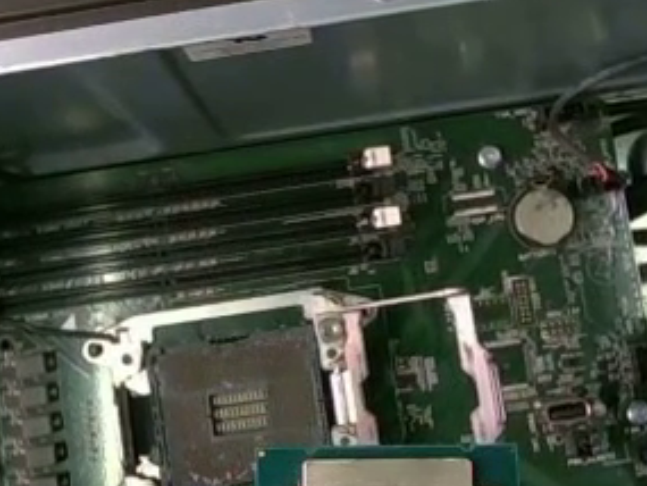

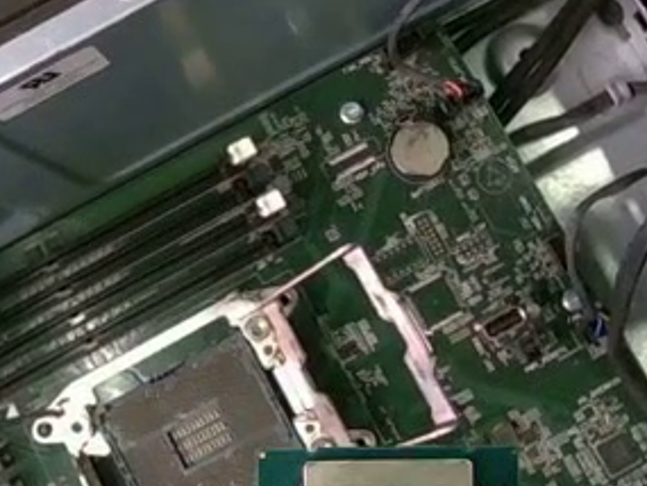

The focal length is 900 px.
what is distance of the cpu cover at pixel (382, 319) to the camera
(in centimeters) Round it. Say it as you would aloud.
thirty-one centimetres
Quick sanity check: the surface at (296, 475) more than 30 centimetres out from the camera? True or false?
false
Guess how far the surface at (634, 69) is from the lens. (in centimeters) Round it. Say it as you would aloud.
thirty-three centimetres
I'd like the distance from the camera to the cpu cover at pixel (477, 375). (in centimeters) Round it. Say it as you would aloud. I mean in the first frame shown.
thirty-one centimetres
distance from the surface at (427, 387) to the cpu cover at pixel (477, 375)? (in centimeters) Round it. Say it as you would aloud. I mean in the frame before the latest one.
two centimetres
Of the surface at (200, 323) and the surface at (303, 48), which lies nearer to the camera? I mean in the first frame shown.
the surface at (303, 48)
